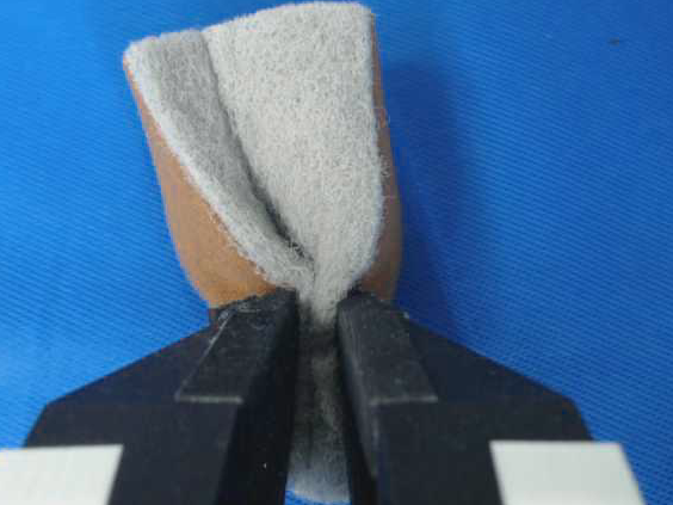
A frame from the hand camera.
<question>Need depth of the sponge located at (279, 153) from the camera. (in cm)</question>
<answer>Roughly 15.8cm.</answer>
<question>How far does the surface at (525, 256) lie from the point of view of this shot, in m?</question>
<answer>The camera is 0.192m from the surface at (525, 256).</answer>
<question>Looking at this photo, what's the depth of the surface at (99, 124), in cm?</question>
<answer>About 19.5cm.</answer>
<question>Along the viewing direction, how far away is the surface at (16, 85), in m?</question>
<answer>The surface at (16, 85) sits about 0.196m away.</answer>
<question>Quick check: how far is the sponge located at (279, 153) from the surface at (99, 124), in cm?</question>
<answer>It comes to 6.2cm.</answer>
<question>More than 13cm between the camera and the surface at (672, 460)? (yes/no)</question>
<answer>Yes.</answer>
